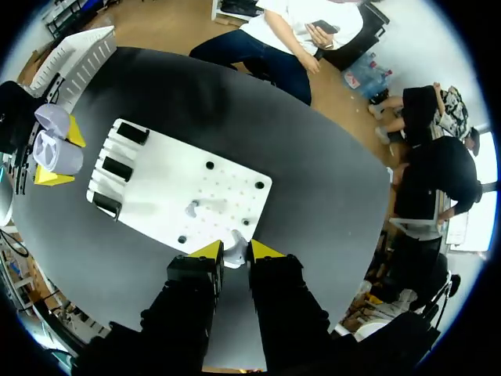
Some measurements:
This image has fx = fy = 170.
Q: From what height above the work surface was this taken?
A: 25.6 cm
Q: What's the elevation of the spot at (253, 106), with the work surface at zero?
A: 0.0 cm
